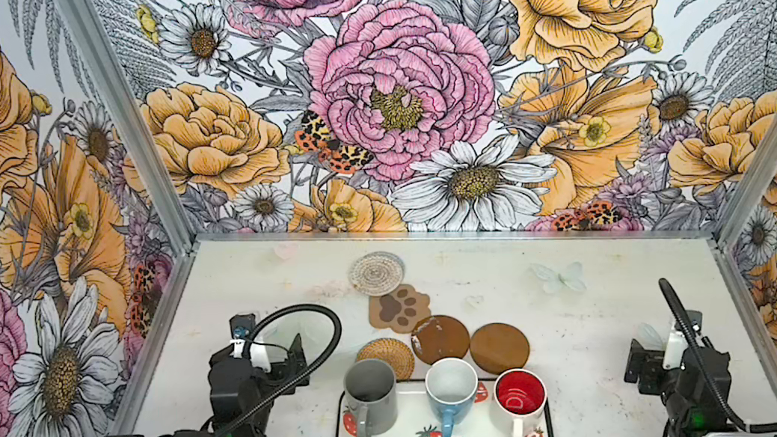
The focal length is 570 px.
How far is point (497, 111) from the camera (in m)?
1.058
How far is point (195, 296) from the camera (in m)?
1.151
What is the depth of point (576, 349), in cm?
106.4
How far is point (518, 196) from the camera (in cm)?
122.0
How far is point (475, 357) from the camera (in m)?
1.048
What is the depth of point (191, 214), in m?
1.251
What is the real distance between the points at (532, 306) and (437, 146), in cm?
37.0
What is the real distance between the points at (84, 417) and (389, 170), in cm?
69.8
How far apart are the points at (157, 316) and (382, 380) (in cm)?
57.1
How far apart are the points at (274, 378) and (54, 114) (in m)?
0.516
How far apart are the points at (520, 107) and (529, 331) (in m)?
0.421
